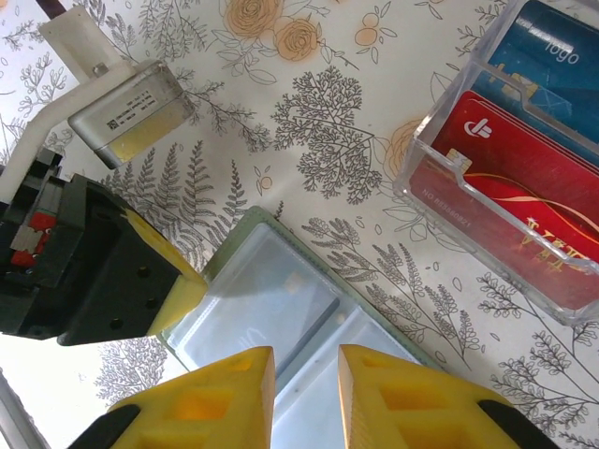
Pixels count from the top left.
Relative to the jaws, the side-to-side position of the pocket at (268,304) is 0.8 in to the left.
Depth-wise, along the approach, the pocket at (268,304) lies in front of the fingers by 3.7 in.
